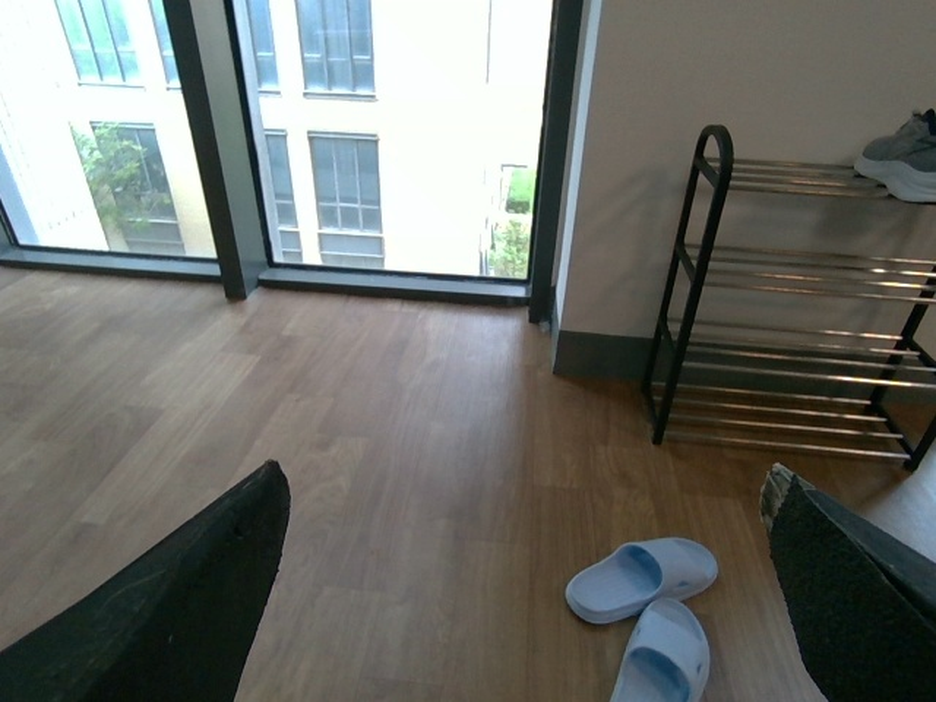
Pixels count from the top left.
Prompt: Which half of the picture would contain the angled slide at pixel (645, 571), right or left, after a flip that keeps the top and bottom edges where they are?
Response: left

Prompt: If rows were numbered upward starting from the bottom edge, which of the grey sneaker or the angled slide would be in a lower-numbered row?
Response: the angled slide

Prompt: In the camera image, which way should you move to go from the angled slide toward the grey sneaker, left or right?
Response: right

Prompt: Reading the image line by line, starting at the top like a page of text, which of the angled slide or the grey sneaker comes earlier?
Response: the grey sneaker

